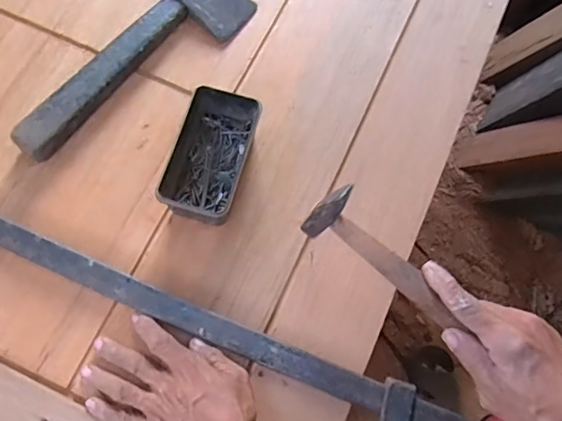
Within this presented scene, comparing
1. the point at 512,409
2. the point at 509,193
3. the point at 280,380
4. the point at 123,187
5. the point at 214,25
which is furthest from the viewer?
the point at 509,193

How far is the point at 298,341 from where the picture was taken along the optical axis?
1.757 ft

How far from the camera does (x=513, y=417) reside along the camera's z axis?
1.316ft

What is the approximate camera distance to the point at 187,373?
489 millimetres

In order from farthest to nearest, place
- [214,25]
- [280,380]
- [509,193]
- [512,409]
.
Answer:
1. [509,193]
2. [214,25]
3. [280,380]
4. [512,409]

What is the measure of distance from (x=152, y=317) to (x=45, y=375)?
12.1 cm

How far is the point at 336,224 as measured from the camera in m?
0.44

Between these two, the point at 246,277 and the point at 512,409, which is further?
the point at 246,277

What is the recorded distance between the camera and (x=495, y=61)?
4.396 ft

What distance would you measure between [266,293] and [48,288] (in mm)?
233

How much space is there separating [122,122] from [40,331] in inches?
9.96

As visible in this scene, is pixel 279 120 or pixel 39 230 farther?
pixel 279 120

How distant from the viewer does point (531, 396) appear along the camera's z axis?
1.269 feet

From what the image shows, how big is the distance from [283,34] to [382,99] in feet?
0.50

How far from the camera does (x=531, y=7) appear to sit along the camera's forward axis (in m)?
1.26

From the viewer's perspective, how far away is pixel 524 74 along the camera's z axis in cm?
124.2

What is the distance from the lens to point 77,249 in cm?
54.0

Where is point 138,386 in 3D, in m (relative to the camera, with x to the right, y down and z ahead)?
(-0.139, 0.172, 0.493)

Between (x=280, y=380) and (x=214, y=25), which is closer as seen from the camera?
(x=280, y=380)

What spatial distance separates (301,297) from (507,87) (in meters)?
1.01

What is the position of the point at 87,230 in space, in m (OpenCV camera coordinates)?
(-0.212, 0.022, 0.554)

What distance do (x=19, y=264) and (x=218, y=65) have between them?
32.7 centimetres

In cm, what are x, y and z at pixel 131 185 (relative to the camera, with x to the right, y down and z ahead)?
(-17.3, -2.9, 58.3)
